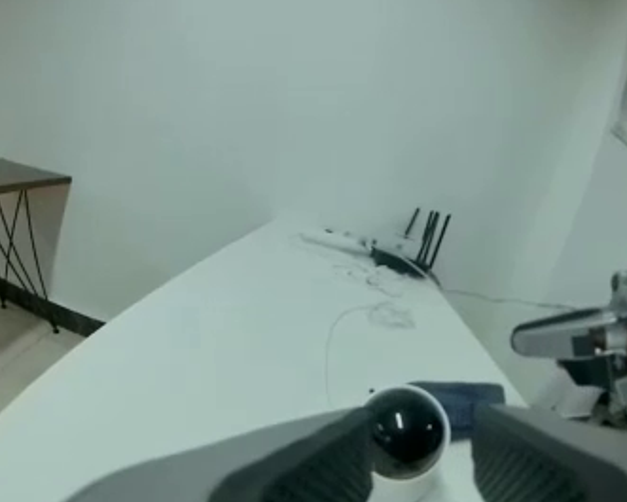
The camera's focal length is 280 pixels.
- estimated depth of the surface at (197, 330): 387 mm
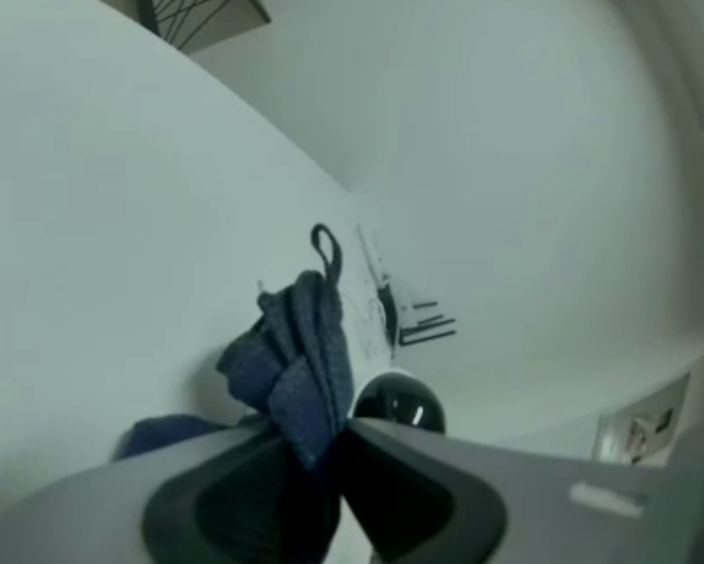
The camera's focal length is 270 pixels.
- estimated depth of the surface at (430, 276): 1052 mm
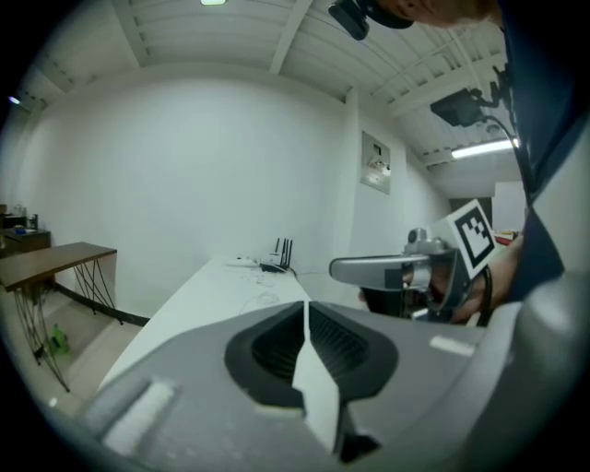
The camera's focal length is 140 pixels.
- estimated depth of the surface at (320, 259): 1285 mm
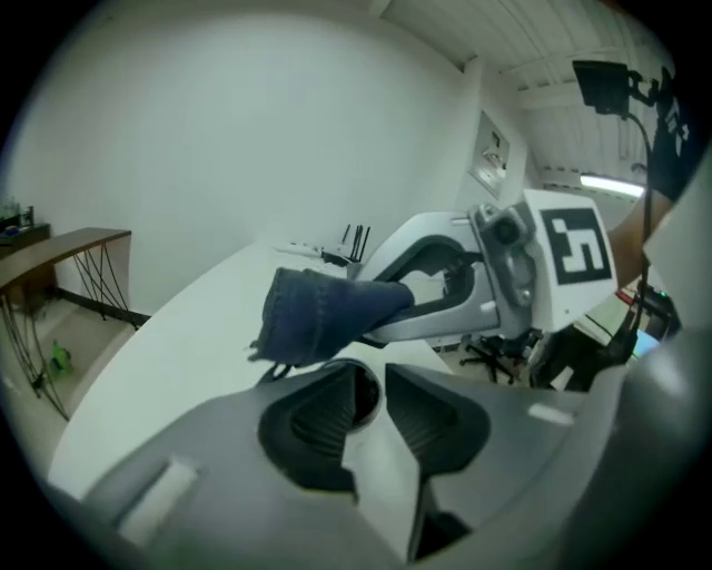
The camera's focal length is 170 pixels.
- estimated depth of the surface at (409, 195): 1035 mm
